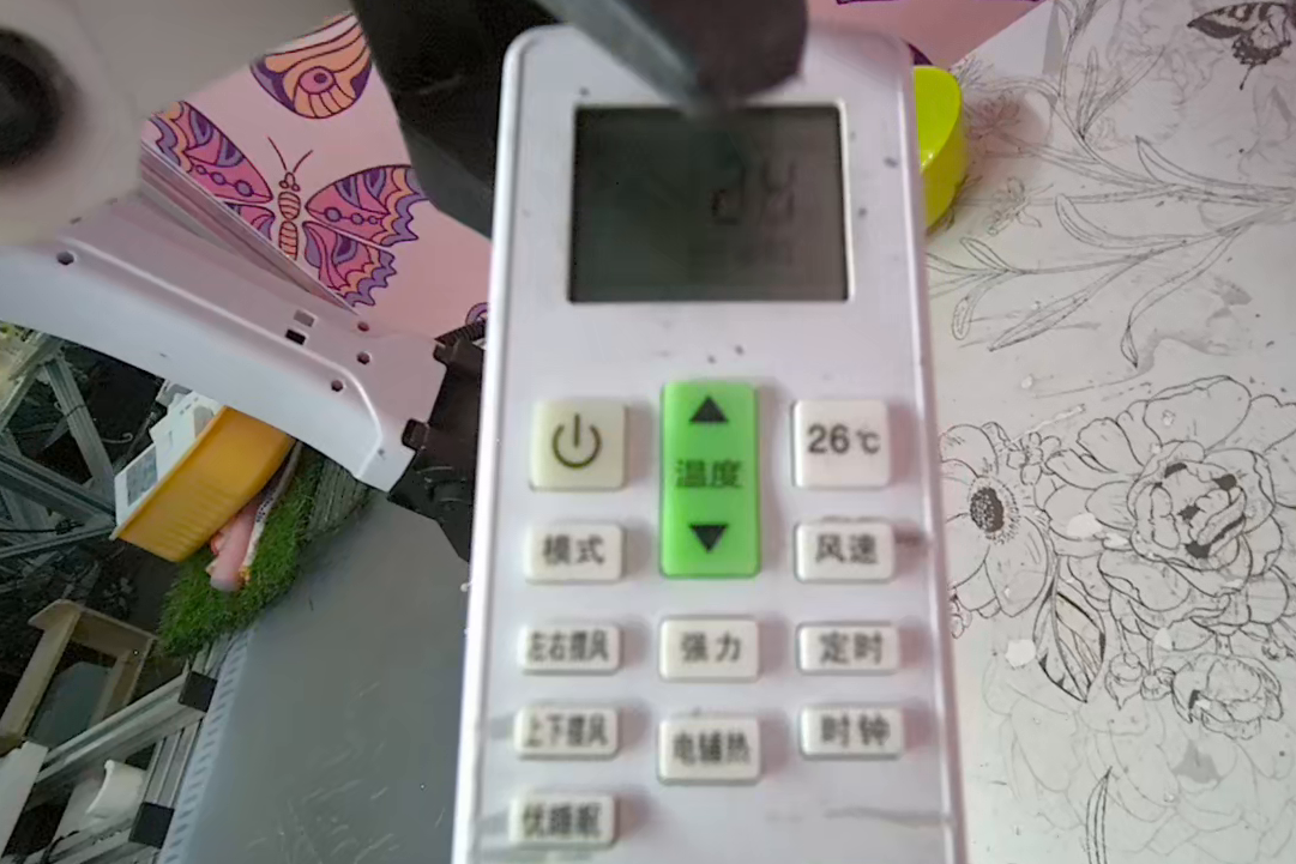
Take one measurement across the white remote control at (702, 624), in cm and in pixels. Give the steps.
Real size ≈ 5.3 cm
Opposite edges: (469, 624), (946, 624)
Size in pixels = 946 - 469 = 477 px
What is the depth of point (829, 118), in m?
0.104
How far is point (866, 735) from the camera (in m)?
0.087
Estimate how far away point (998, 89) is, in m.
0.508
